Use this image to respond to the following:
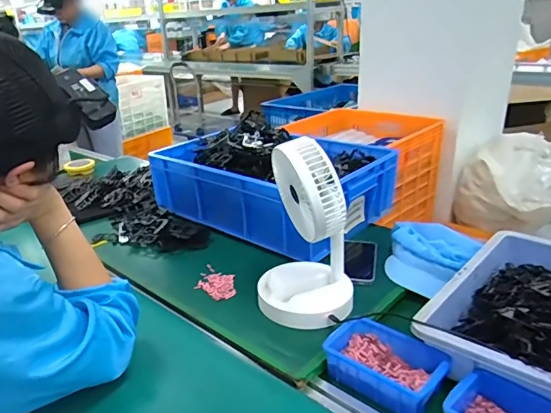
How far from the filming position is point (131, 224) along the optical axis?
3.493 ft

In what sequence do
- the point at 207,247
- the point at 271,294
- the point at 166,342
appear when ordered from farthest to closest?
the point at 207,247, the point at 271,294, the point at 166,342

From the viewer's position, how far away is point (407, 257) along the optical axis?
33.85 inches

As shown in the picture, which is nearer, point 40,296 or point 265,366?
point 40,296

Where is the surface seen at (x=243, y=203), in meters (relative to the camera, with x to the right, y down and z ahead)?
(-0.070, -0.006, 0.967)

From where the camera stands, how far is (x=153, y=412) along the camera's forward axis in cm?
57.6

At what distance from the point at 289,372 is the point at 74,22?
2239 millimetres

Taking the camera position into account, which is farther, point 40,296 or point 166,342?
point 166,342

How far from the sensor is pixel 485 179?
158.5cm

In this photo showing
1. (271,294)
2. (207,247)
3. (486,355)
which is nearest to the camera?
(486,355)

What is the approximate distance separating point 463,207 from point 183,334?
1284 mm

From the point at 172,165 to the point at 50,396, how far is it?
629 mm

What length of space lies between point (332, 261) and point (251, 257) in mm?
200

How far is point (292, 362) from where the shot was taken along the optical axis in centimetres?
66.8

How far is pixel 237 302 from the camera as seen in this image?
0.806m

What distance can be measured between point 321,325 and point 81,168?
1.065 m

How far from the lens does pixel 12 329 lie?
1.488 ft

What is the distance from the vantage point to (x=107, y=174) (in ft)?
4.303

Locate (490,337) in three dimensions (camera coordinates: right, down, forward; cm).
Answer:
(28.0, 17.3, 64.4)

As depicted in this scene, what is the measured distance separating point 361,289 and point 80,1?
2.133 m

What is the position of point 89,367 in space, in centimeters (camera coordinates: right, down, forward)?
(-24.3, 21.1, 58.2)

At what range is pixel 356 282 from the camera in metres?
0.834
